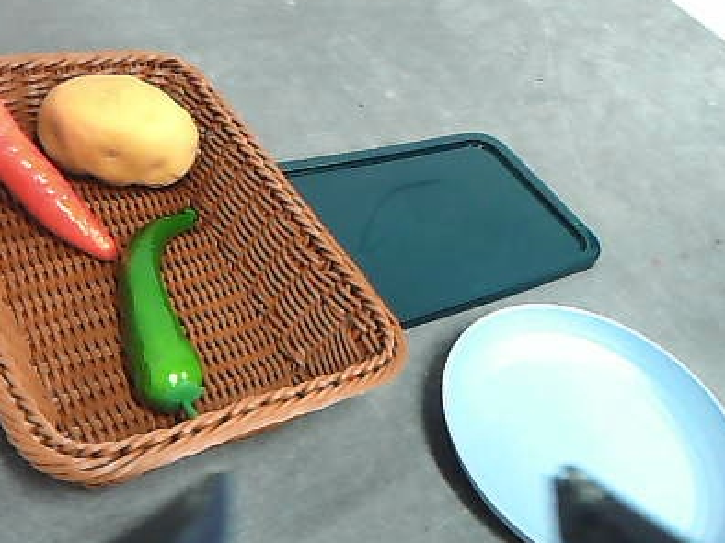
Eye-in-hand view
Q: If the robot kept only the left half of the image, would the green pepper located at (166, 370) still be visible?
a. yes
b. no
A: a
Q: If I push the rounded yellow-orange fruit located at (113, 127) from its left side, will it move toward the centre or away from the centre of the photo?
a. toward the centre
b. away from the centre
A: a
Q: Say someone nudges the green pepper located at (166, 370) straight toward the middle of the picture. Would it slide left or right?
a. right
b. left
A: a
